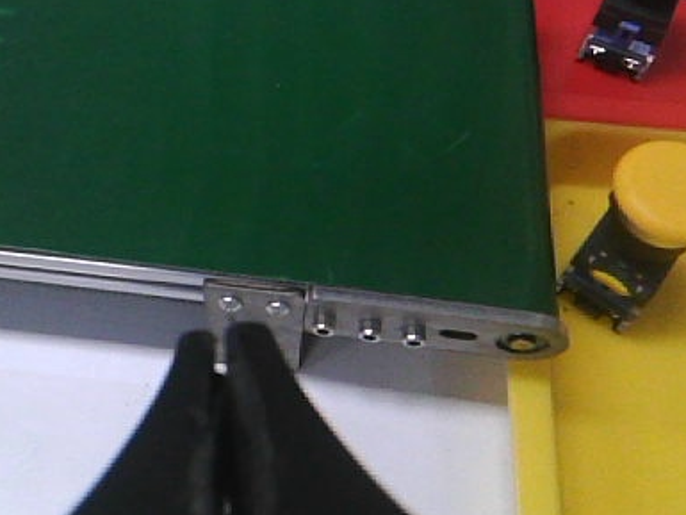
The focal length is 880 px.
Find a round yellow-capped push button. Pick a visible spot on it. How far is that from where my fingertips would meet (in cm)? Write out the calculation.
Where the fingertips would meet: pixel (239, 398), depth ≈ 11.7 cm
Round yellow-capped push button: pixel (676, 195), depth ≈ 28.4 cm
Forward = object depth - fingertip depth = 28.4 - 11.7 = 16.7 cm
Right of the fingertips ≈ 14.4 cm
Down from the fingertips ≈ -2.0 cm
Distance = √(forward² + right² + down²) = √(16.7² + 14.4² + (-2.0)²) = 22.1 cm
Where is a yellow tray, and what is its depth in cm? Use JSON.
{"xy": [656, 428], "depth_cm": 31.9}
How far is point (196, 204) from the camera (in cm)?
29.5
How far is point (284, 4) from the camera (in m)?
0.341
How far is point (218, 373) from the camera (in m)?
0.103
